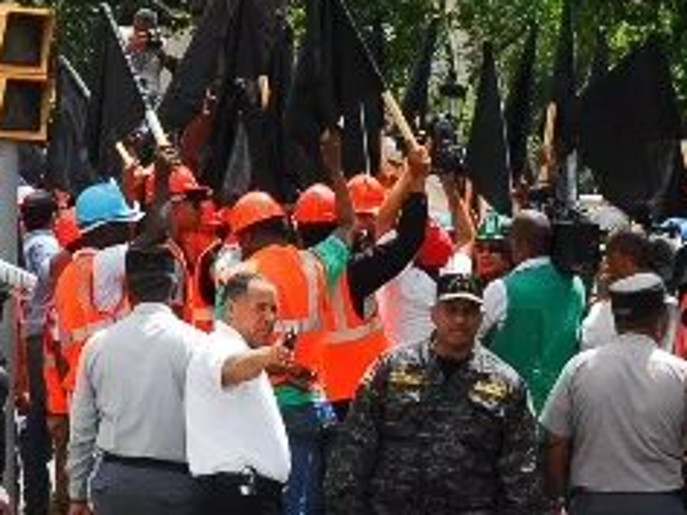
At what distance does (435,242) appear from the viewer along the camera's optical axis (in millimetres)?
15681

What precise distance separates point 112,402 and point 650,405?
6.22 ft

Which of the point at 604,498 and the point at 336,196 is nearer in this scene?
the point at 604,498

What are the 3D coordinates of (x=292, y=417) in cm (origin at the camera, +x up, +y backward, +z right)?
(-65, -1429, -21)

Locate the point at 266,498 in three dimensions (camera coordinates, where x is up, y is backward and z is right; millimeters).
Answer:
(-823, -12004, -262)

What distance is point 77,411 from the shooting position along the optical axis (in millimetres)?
12899

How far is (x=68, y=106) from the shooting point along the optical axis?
1976 centimetres

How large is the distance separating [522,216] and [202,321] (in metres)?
1.41

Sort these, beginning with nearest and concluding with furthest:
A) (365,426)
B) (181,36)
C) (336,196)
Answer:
1. (365,426)
2. (336,196)
3. (181,36)

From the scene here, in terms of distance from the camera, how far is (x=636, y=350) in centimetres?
1257

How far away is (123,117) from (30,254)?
1219mm

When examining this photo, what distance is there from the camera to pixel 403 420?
12316 millimetres

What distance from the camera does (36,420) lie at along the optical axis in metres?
17.3

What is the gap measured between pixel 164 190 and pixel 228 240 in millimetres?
909

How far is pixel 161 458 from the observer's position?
1234cm

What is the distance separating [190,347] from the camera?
1226 cm

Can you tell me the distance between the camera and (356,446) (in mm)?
12317

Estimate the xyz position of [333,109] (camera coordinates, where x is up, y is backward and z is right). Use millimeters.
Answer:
(733, -17429, -50)

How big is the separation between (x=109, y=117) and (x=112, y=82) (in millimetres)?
176

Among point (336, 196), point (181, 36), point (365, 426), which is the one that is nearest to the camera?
point (365, 426)

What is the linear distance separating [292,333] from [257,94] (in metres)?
4.39

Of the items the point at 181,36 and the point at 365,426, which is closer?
the point at 365,426
